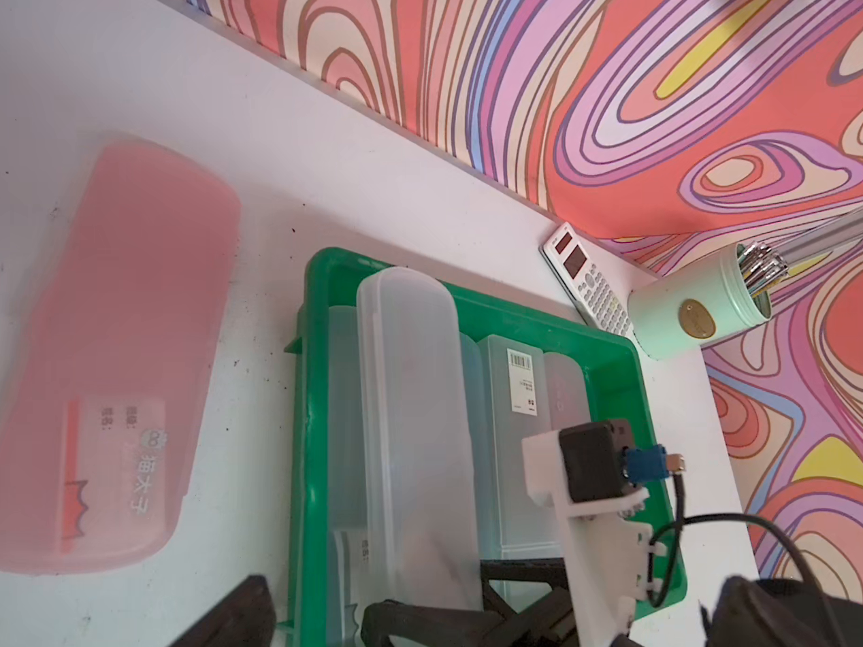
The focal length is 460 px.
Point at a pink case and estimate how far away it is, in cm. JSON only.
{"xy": [83, 485], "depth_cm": 20.6}
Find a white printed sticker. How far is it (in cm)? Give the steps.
Position in the image: (518, 360)
Edges: (518, 351), (524, 414)
Span in pixels = √((524 − 518)² + (414 − 351)²) = 63 px
Real span ≈ 5.4 cm
Distance = focal length × real span / span in pixels = 460 × 5.4 / 63 = 39.4 cm
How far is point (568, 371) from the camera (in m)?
0.478
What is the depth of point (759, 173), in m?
0.619
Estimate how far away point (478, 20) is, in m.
0.399
